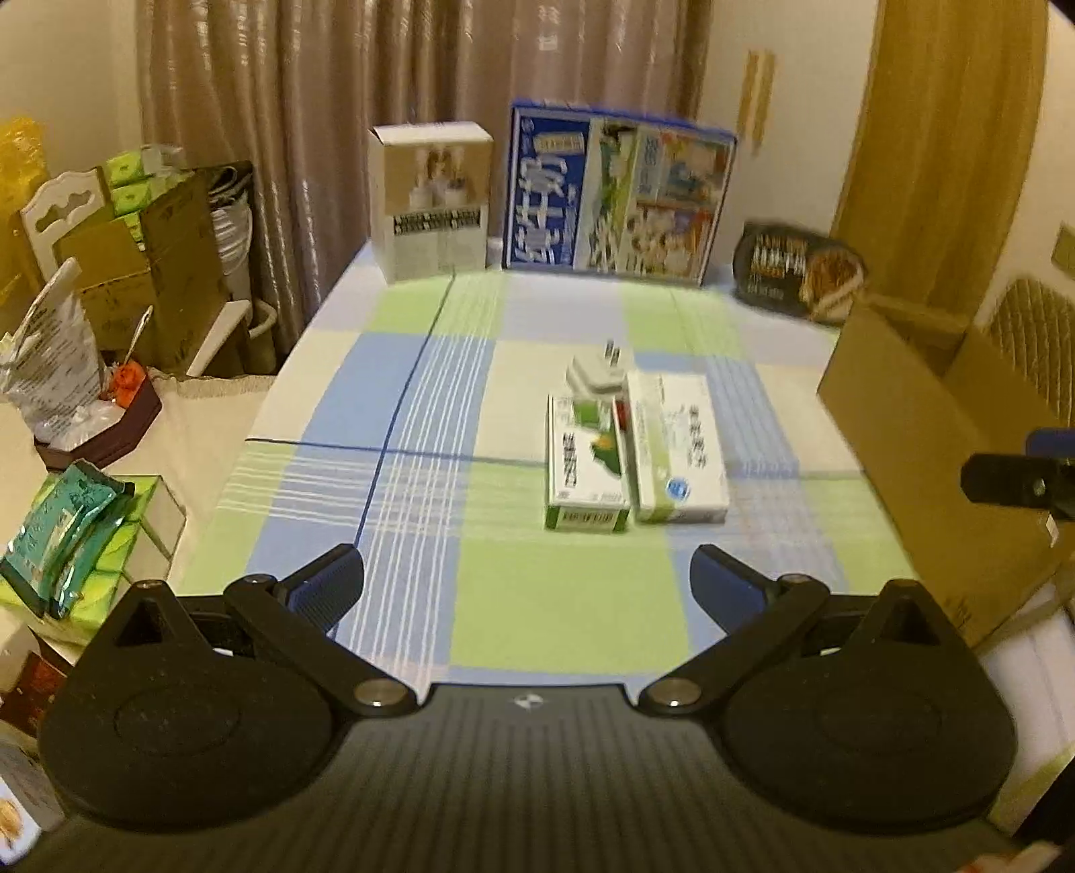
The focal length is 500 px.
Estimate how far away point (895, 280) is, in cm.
73.9
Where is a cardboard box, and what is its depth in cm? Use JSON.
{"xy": [916, 386], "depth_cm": 33.0}
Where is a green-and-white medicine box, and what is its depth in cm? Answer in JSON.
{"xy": [588, 486], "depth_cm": 33.9}
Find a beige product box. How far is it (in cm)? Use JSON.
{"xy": [427, 171], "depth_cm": 51.1}
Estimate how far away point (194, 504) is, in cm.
63.3
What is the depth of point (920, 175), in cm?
59.3
